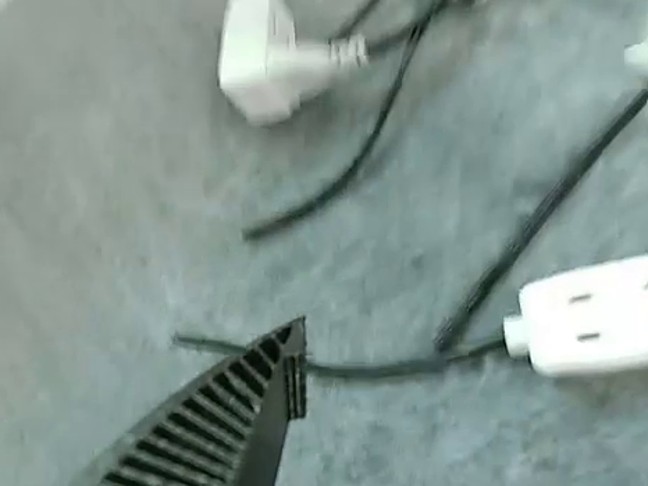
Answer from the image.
From the lens, point (x=93, y=183) is about 31 cm away.
As the crow flies, point (x=93, y=183) to point (x=242, y=478) is 25 cm.
The distance from the camera to point (x=213, y=277) is 27 cm.
The range from the camera to point (x=314, y=118) is 27 cm.
The real-world distance between point (x=327, y=300) and point (x=556, y=136) is approximately 10 cm.
Point (x=556, y=136) lies at roughly 22 cm from the camera.
Seen from the camera, point (x=559, y=185) lies at a depth of 22 cm.
The camera is separated from point (x=242, y=478) by 9 cm.
